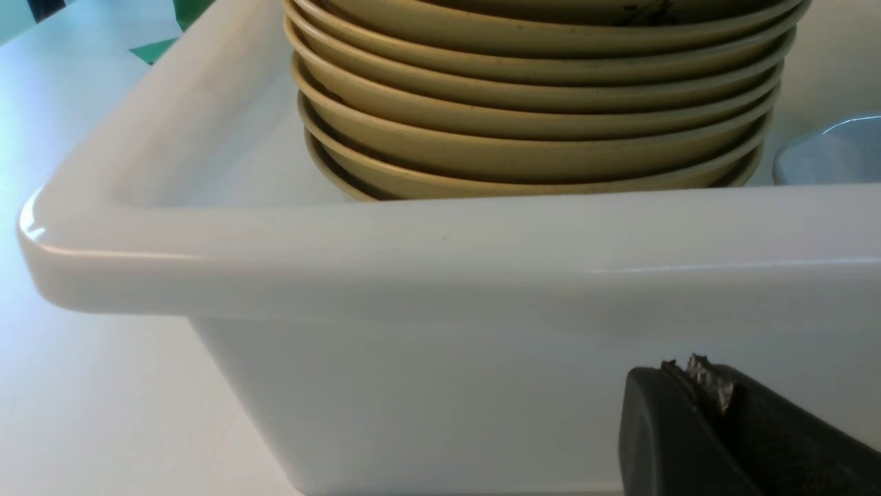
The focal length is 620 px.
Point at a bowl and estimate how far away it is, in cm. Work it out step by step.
Position in the image: (432, 25)
Endpoints: (371, 29), (760, 29)
Size in pixels = 760 − 371 = 389 px
Physical size ≈ 12.8 cm
Distance = focal length × physical size / size in pixels = 620 × 12.8 / 389 = 20.4 cm
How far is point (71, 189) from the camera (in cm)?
15.7
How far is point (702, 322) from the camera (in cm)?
12.7
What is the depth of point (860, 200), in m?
0.133
